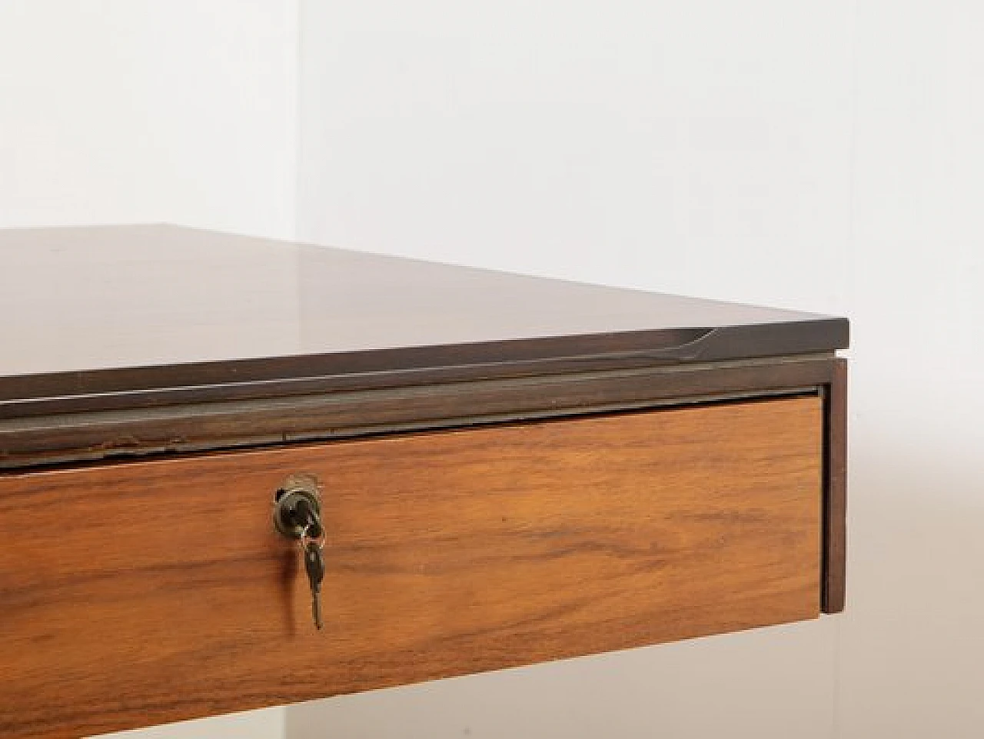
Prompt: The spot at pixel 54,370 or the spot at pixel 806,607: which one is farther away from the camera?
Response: the spot at pixel 806,607

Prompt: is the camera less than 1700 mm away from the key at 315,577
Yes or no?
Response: yes

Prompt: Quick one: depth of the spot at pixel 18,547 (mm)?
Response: roughly 888 mm

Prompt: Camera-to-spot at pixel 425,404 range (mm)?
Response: roughly 945 mm

